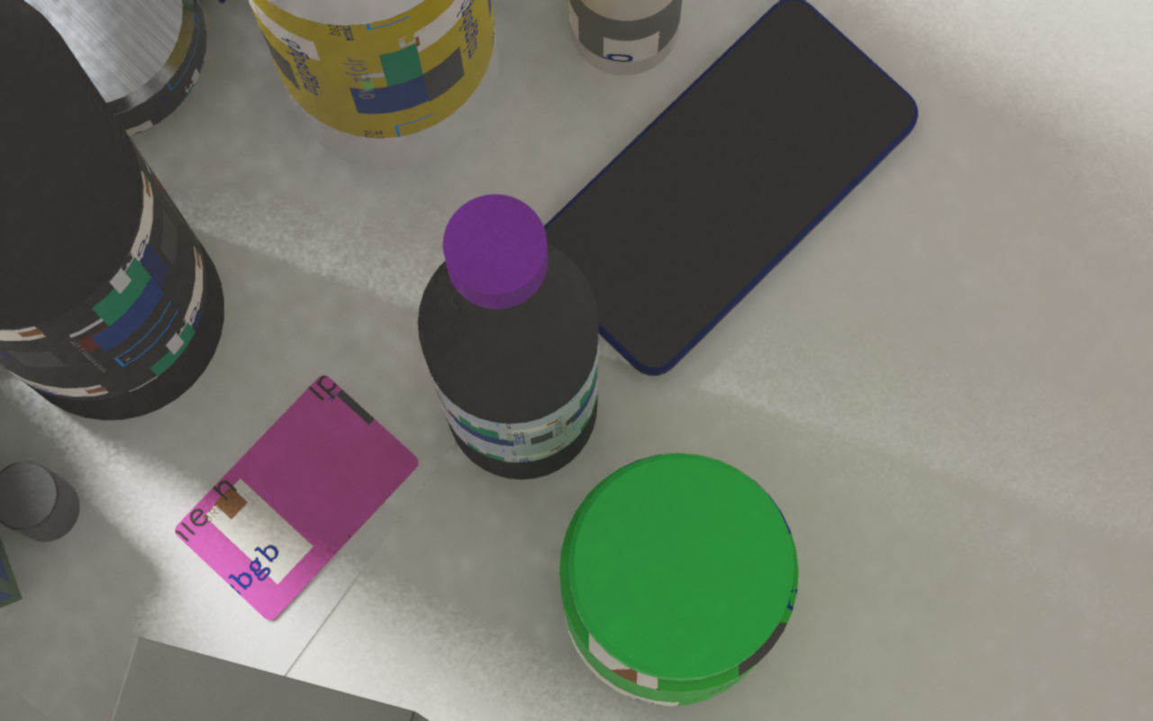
(1) What is the distance between the cylinder at (37, 502) and the phone at (729, 182), measured point to point in millimeters? Digits only.
Solution: 298
(2) Nearer to camera: the bottle at (511, 341), or the phone at (729, 182)?
Solution: bottle
(3) What distance separates the cylinder at (37, 502) from the camera in millimeters? Digits only.
Solution: 770
(4) How far off is the point at (668, 294) from the bottle at (511, 341) in millimeters? Digits only.
Solution: 187
